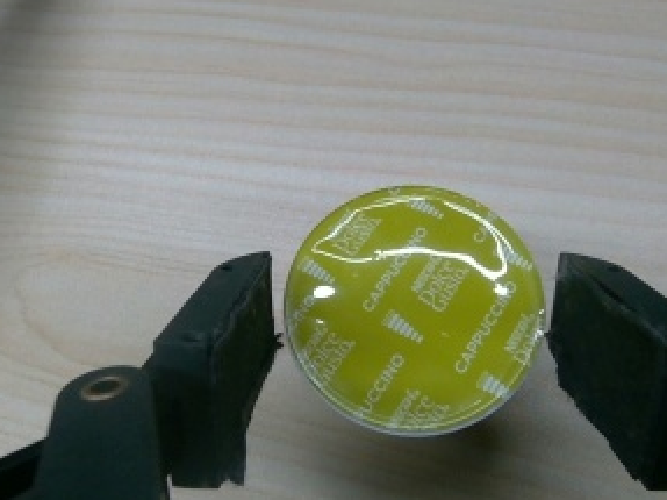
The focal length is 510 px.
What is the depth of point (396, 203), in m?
0.090
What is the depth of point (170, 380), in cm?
6.7
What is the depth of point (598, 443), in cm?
12.0
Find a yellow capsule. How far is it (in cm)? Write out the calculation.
Position in the image: (412, 312)
Edges: (292, 261), (532, 357)
Size in pixels = sqrt((532 - 292)**2 + (357 - 261)**2) = 258 px
True size ~ 4.3 cm
Distance from the camera = focal length * true size / size in pixels = 510 * 4.3 / 258 = 8.5 cm
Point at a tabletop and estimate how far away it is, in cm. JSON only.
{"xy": [366, 103], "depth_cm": 16.9}
